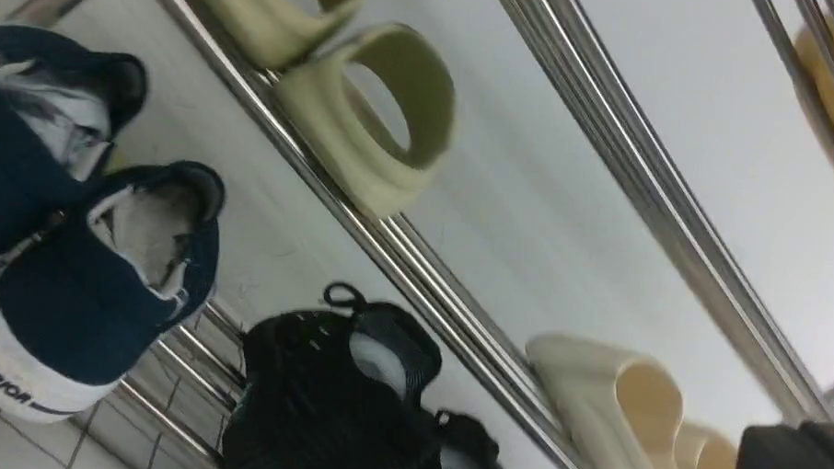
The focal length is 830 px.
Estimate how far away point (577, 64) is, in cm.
41.9
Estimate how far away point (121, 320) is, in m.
0.339
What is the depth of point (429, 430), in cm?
44.9
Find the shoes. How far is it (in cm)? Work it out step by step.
Position in the image: (61, 311)
Endpoints: (49, 229), (149, 347)
Size in pixels = √((149 − 49)² + (347 − 229)²) = 155 px
Physical size ≈ 6.2 cm
Distance = focal length × physical size / size in pixels = 830 × 6.2 / 155 = 33.2 cm
